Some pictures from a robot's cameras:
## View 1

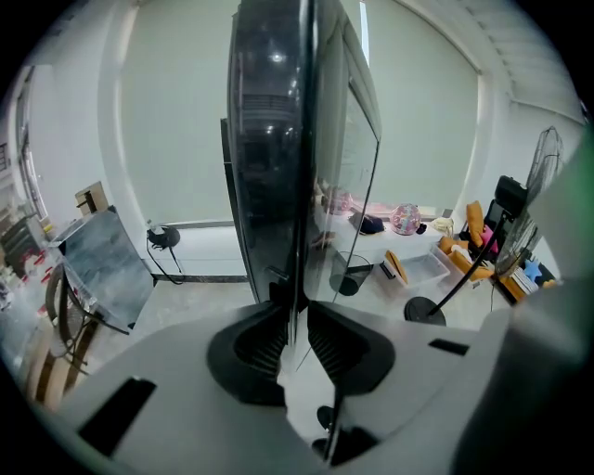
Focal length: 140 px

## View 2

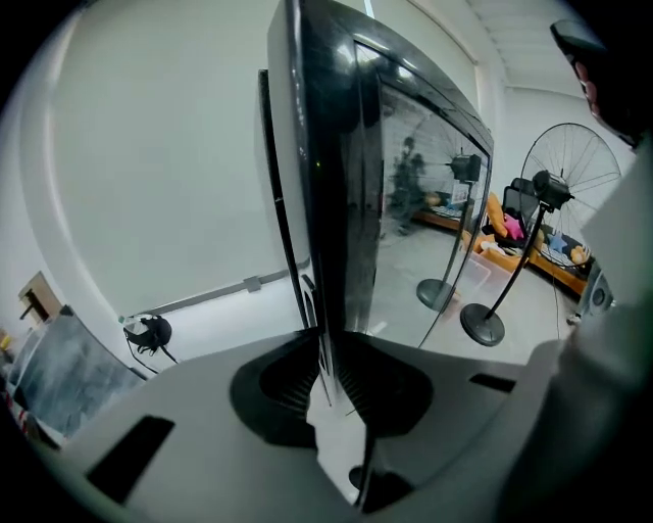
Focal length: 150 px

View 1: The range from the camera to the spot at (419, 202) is 1.142 meters.
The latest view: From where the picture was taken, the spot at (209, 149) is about 0.419 meters away.
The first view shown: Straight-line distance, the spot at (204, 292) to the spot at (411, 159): 2.037 meters.
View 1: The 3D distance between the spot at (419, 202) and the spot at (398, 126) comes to 0.796 meters.
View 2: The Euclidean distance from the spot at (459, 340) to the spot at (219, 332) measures 1.472 meters.
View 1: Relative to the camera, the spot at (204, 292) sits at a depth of 0.965 meters.
